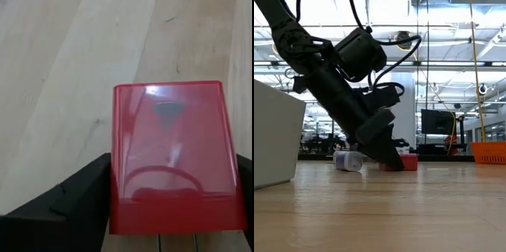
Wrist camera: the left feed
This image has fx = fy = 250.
Input: Before approaching the red block at (174, 153), how far must I move horizontally and vertically to be lined up? (in mm)
Output: right 1 mm, up 13 mm
